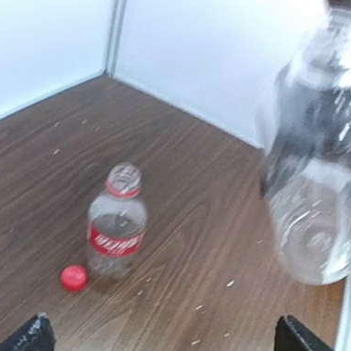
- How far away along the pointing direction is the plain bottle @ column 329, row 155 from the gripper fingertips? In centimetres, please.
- 3.4 centimetres
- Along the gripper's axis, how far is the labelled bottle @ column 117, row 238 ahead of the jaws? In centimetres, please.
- 18.4 centimetres
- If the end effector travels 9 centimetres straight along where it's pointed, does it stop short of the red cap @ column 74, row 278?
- yes
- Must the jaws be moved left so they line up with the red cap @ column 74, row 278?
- yes
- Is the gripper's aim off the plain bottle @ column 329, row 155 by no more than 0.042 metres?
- no
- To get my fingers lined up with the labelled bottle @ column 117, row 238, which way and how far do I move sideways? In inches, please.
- left: 1.8 inches
